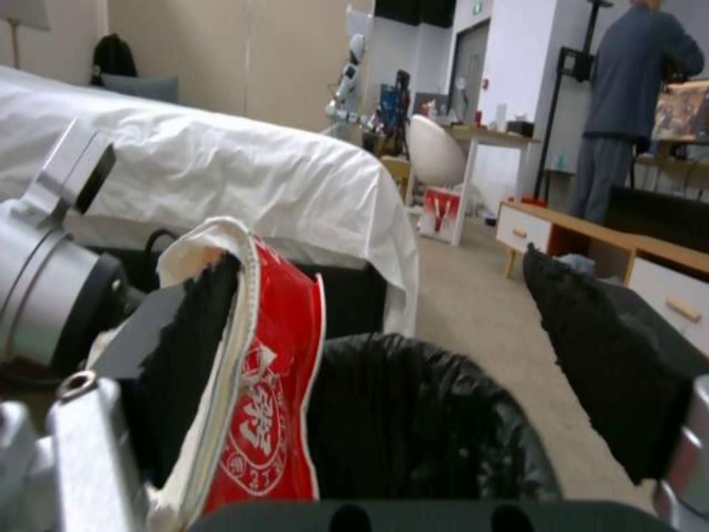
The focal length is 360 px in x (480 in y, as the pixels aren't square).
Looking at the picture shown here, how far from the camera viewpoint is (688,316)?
52.09 inches

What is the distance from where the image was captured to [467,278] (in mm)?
2188

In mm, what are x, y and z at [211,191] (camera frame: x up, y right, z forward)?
(117, -298, 746)

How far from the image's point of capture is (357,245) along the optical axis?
79.4 centimetres

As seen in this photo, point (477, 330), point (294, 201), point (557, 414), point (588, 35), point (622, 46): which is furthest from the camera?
point (588, 35)

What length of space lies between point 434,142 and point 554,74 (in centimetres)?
179.0

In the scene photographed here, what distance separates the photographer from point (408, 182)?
3360 millimetres

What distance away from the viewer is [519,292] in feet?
6.929

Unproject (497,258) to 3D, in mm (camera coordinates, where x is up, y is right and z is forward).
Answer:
(46, 1081, 2722)

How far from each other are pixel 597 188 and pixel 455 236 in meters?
0.964

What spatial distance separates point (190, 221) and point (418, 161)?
104.30 inches

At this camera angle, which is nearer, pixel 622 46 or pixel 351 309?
pixel 351 309

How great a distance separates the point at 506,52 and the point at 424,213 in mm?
2370

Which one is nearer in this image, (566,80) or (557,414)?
(557,414)

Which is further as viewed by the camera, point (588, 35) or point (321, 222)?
point (588, 35)

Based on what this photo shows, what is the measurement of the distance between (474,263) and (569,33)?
8.596ft

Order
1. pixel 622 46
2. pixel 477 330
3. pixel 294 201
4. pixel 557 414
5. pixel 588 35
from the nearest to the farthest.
pixel 294 201
pixel 557 414
pixel 477 330
pixel 622 46
pixel 588 35

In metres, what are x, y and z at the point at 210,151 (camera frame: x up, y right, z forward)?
(0.179, -0.300, 0.742)

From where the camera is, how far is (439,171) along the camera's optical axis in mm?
3106

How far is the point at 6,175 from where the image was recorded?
0.635m

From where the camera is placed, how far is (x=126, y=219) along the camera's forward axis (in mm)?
714

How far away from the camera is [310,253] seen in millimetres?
804

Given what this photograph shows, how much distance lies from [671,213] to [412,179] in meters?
1.959
